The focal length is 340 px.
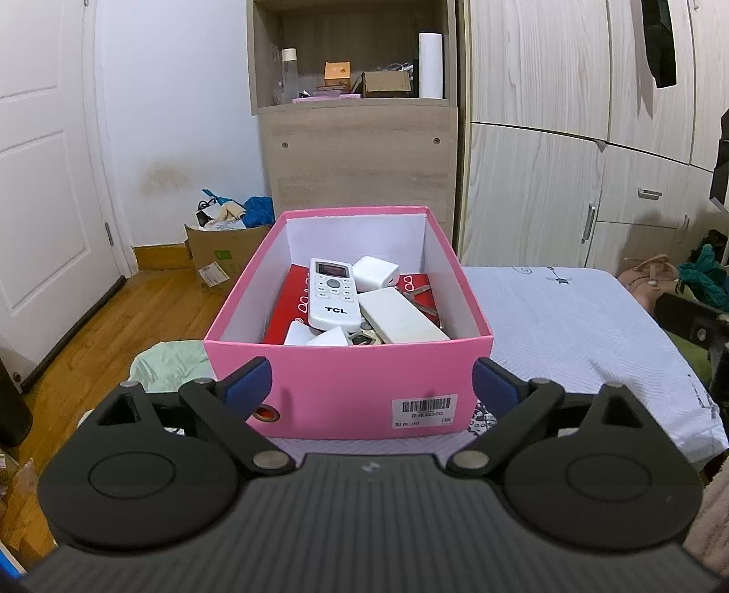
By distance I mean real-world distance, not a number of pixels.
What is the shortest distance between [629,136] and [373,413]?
35.49 inches

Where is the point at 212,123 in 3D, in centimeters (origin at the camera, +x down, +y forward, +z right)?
(-57.0, 104.1, -55.7)

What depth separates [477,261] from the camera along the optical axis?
82.5 cm

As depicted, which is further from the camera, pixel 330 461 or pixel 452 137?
pixel 452 137

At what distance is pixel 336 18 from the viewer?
786 millimetres

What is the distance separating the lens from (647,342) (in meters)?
0.333

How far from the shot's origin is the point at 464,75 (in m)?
0.628

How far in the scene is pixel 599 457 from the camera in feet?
0.165

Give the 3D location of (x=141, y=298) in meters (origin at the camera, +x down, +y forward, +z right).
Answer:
(0.063, 1.118, -0.883)

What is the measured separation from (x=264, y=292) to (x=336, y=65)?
2.323ft

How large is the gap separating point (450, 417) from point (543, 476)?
21.6 centimetres

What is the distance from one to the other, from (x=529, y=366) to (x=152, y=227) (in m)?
1.467

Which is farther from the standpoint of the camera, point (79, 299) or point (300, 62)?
point (79, 299)

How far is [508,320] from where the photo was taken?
406mm

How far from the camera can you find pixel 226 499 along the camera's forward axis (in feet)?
0.149

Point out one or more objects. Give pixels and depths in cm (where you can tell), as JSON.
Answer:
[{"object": "pale bed cover", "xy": [561, 320], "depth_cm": 39.6}, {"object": "wood floor", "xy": [90, 337], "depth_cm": 89.2}, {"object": "white door", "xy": [40, 182]}, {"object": "pink box", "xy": [346, 388], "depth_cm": 22.9}, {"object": "long white block", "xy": [401, 318], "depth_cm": 35.8}, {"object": "red flat box", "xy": [292, 304], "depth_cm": 40.0}]

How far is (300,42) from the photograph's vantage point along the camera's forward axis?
0.826 metres

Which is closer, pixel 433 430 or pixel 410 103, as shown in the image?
pixel 433 430
